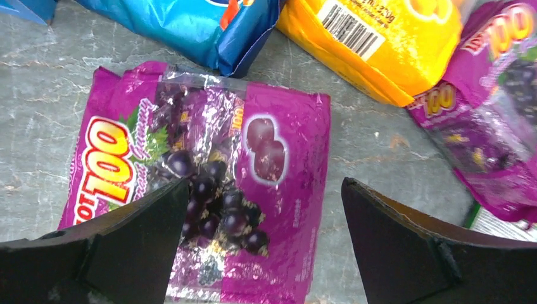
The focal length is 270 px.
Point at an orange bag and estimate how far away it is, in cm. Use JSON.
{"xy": [385, 41], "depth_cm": 17.7}
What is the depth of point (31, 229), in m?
0.193
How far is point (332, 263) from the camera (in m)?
0.229
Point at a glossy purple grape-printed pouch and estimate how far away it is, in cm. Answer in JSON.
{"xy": [232, 134], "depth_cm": 15.0}
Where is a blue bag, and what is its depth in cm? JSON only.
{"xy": [217, 31], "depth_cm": 17.7}
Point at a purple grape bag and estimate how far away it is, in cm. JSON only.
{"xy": [474, 113], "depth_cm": 19.1}
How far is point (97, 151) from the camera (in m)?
0.153
